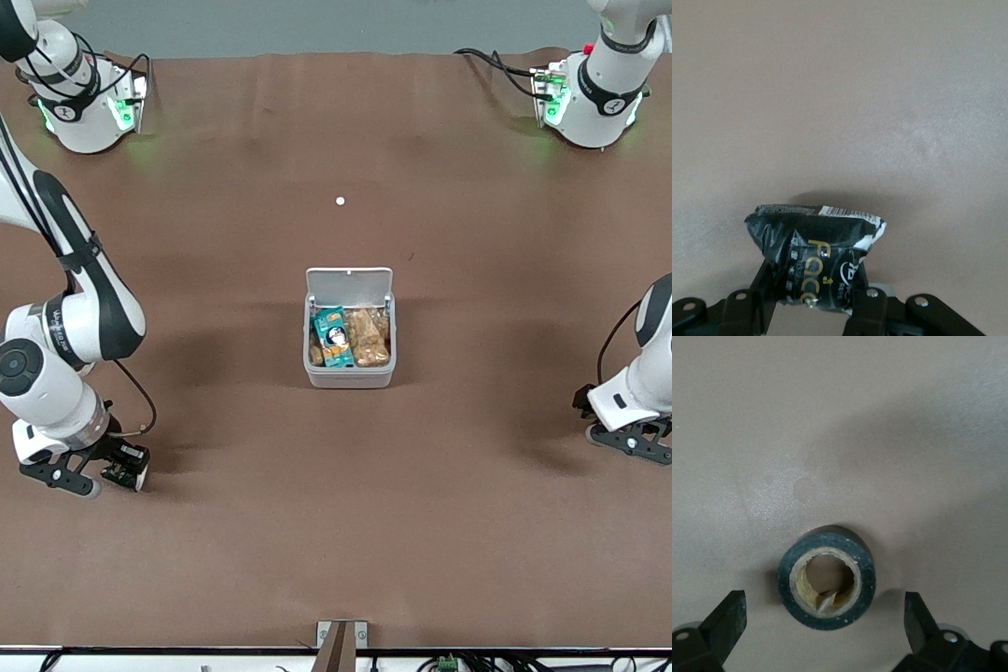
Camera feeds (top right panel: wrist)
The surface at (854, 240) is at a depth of 12.1cm.
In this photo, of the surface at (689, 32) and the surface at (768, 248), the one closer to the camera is the surface at (768, 248).
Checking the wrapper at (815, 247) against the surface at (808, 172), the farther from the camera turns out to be the surface at (808, 172).
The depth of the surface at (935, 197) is 17.4cm.
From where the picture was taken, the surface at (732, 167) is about 18.7cm away.
